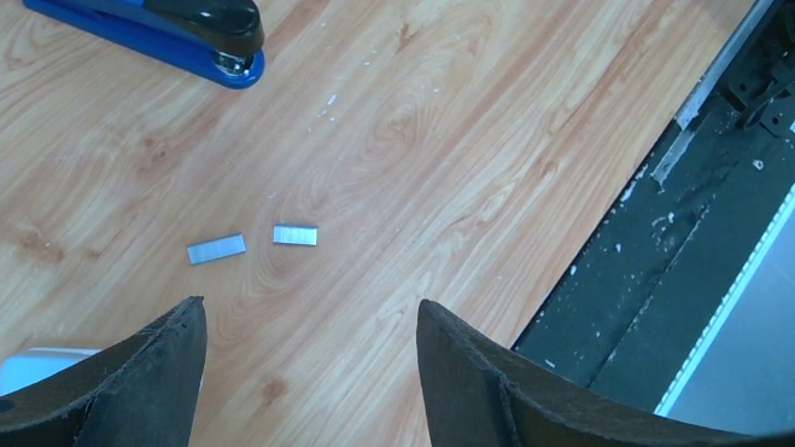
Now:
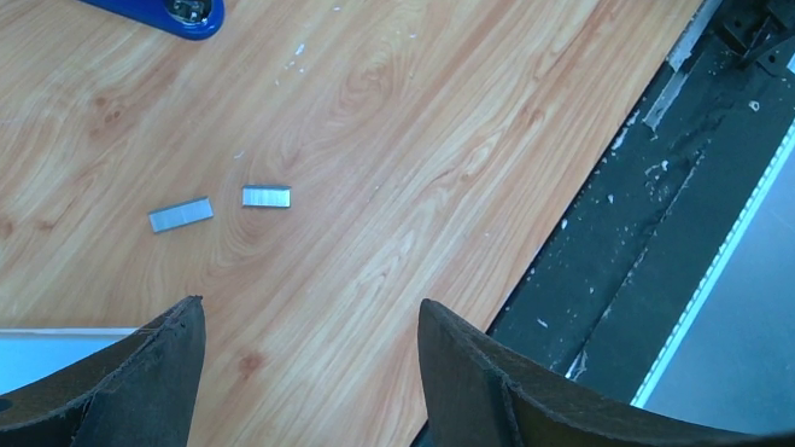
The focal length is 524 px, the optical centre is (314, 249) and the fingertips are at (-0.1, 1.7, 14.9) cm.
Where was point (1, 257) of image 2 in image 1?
[52, 281]
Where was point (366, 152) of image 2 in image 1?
[389, 197]
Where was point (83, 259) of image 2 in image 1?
[125, 286]
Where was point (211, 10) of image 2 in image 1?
[253, 62]
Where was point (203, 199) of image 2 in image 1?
[238, 234]
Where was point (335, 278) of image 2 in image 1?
[356, 313]
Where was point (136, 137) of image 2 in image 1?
[179, 175]
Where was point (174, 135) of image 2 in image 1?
[213, 175]
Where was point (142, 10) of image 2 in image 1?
[191, 61]
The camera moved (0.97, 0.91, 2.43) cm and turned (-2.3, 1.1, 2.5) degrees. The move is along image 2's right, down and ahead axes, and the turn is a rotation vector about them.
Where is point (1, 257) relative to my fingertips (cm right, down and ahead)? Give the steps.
Same point in image 1: (52, 281)
Lens distortion: small
Corrected for the turn = (52, 281) rotated by (2.3, -1.1, -2.5) degrees = (41, 272)
Disparity in x = 41 - 1 = 40 px
Pixels from centre = 41 - 314 = -273 px
Depth = (focal length * move right - pixels from centre * move ahead) / disparity = (524 * 0.97 - (-273) * 2.43) / 40 = (508.28 - (-663.39)) / 40 = 1171.67 / 40 = 29.3 cm
Right of the camera: about -17.7 cm
Down from the camera: about 0.5 cm
Offset = (right, down, depth) - fingertips = (-17.7, 0.5, 29.3) - (-0.1, 1.7, 14.9) = (-17.6, -1.2, 14.4) cm
Between the fingers? no
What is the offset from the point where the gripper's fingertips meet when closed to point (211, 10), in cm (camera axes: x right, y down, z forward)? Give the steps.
Same point in image 1: (253, 62)
Lens distortion: small
Corrected for the turn = (253, 62) rotated by (2.3, -1.1, -2.5) degrees = (233, 41)
Disparity in y = 41 - 10 = 31 px
Pixels from centre = 41 - 249 = -208 px
Depth = (focal length * move down - pixels from centre * move ahead) / disparity = (524 * 0.91 - (-208) * 2.43) / 31 = (476.84 - (-505.44)) / 31 = 982.28 / 31 = 31.7 cm
Right of the camera: about -6.3 cm
Down from the camera: about -14.6 cm
Offset = (right, down, depth) - fingertips = (-6.3, -14.6, 31.7) - (-0.1, 1.7, 14.9) = (-6.2, -16.3, 16.8) cm
Between the fingers? no
